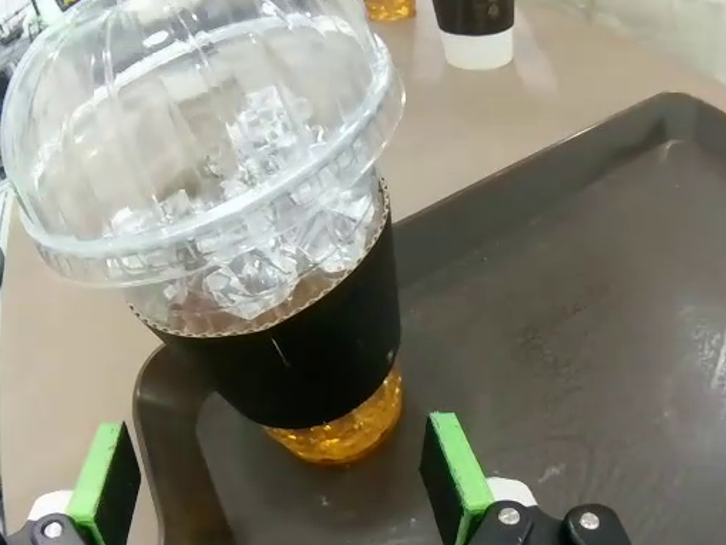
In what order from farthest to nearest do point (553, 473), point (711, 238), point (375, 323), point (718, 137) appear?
point (718, 137) > point (711, 238) > point (553, 473) > point (375, 323)

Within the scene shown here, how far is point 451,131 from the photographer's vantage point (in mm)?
349

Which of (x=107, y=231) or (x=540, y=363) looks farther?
(x=540, y=363)

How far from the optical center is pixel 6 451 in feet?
0.749

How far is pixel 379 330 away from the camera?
13.7cm

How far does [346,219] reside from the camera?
0.104 m

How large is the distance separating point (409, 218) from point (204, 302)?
0.541 ft

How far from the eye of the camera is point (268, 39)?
86 millimetres

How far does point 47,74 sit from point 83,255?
3.7 centimetres

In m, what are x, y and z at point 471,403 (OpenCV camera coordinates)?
(0.046, 0.054, 0.207)

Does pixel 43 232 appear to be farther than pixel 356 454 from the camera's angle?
No

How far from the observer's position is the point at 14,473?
0.219m

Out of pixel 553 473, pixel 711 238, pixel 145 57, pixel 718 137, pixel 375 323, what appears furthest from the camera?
pixel 718 137

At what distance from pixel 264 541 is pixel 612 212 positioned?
0.241 m

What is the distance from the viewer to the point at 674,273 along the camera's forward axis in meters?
0.230

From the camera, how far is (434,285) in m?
0.254

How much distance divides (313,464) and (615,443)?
123mm

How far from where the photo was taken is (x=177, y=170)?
0.084m

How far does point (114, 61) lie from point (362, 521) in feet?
0.566

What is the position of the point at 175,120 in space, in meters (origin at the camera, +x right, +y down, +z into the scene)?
(-0.033, -0.027, 0.083)

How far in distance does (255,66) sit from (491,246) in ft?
0.655

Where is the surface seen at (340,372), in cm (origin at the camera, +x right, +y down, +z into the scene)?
(-0.6, 2.6, 13.3)
